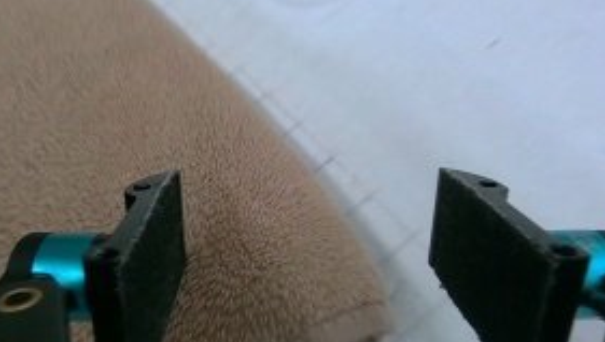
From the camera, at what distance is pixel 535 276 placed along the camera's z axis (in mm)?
72

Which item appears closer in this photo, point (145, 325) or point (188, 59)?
point (145, 325)

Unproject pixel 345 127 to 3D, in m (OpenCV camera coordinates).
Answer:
(0.015, -0.015, 0.169)

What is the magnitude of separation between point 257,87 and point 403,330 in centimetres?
10.3

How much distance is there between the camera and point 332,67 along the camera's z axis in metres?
0.182

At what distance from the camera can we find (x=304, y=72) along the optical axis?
0.183 m

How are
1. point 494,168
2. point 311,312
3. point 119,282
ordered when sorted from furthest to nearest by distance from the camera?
point 494,168 > point 311,312 > point 119,282

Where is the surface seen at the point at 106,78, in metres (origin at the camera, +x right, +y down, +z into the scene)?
(-0.075, -0.035, 0.173)

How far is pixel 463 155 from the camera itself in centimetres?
15.8

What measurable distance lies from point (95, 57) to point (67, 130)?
1.41 inches

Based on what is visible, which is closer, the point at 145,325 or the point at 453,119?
the point at 145,325

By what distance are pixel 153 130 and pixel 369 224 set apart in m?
0.077

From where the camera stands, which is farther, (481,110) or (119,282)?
(481,110)

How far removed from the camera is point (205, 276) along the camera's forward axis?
9.9 cm

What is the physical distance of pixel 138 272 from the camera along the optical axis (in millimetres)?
70

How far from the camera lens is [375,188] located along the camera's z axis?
157mm

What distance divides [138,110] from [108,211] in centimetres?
4.5

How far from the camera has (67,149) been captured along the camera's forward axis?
157mm

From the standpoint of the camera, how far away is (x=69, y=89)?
0.566ft

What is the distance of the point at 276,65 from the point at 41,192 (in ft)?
0.322

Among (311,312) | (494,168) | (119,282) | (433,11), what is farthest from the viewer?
(433,11)

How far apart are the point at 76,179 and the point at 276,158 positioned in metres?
0.069

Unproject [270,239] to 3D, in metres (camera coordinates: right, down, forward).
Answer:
(-0.007, 0.016, 0.105)
